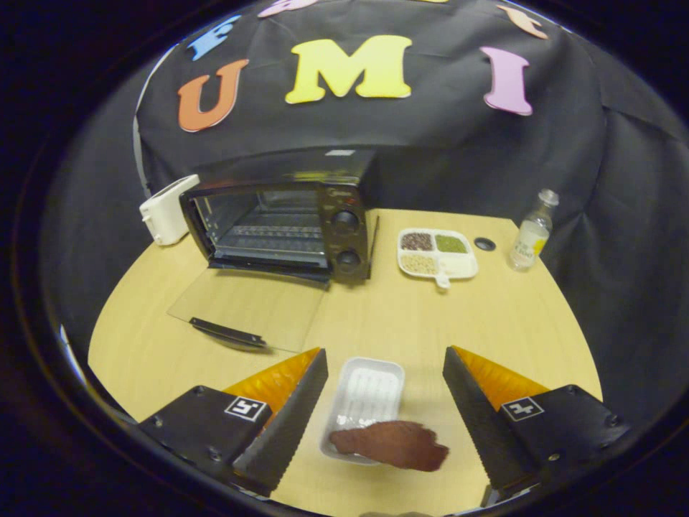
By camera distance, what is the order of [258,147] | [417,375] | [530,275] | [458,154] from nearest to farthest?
[417,375] < [530,275] < [458,154] < [258,147]

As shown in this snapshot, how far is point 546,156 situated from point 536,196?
0.174 metres

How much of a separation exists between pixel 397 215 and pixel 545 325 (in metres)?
0.497

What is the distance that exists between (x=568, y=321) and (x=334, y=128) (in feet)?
2.627

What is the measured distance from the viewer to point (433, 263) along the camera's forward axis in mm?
411

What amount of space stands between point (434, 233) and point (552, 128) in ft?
1.997

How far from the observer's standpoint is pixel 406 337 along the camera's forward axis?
31.1 cm

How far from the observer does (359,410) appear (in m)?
0.219

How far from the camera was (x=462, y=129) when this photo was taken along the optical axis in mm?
499

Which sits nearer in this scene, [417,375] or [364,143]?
[417,375]

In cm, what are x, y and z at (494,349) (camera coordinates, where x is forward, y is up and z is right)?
(26.5, -15.8, 21.6)

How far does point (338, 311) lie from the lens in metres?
0.366

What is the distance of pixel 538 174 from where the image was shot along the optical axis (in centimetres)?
50.4

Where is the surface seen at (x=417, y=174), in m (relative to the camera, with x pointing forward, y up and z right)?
(0.626, 0.293, 0.208)

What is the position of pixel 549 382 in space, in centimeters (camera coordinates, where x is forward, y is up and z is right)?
(18.5, -21.6, 28.8)

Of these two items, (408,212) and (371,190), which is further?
(408,212)

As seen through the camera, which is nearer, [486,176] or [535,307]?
[535,307]

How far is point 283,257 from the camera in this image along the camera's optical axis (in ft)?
1.381

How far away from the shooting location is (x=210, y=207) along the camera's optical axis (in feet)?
1.337

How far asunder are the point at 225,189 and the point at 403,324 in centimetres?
38.4

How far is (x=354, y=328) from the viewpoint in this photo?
0.334 m

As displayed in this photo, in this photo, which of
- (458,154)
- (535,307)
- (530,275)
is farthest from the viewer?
(458,154)

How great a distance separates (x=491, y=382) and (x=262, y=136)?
2.666 feet
